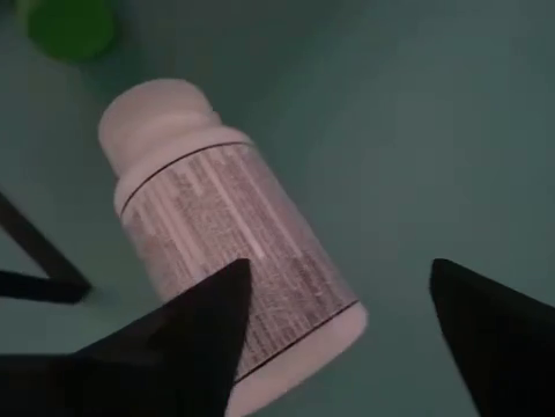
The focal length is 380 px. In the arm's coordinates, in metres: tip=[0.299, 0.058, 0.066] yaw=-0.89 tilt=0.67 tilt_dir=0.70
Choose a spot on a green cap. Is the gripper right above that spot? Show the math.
Green cap: pixel (67, 27)
Going straight down, the gripper lands at: (333, 300)
Offset right in the picture ≈ -0.145 m
Offset up in the picture ≈ 0.145 m
Picture right, in the arm's axes = (cos(yaw), sin(yaw)) = (cos(-0.89), sin(-0.89)) = (0.629, -0.777)
Picture up, in the arm's axes = (-sin(yaw), cos(yaw)) = (0.777, 0.629)
Move = offset right * picture right + offset up * picture up = -0.145 * (0.629, -0.777) + 0.145 * (0.777, 0.629) = (0.021, 0.204) m
New position = tip + move = (0.299, 0.058) + (0.021, 0.204) = (0.320, 0.262) m
Length of the move = sqrt(0.021^2 + 0.204^2) = 0.205 m
Lined up (within 0.02 m)? 0.205 >= 0.02, so no
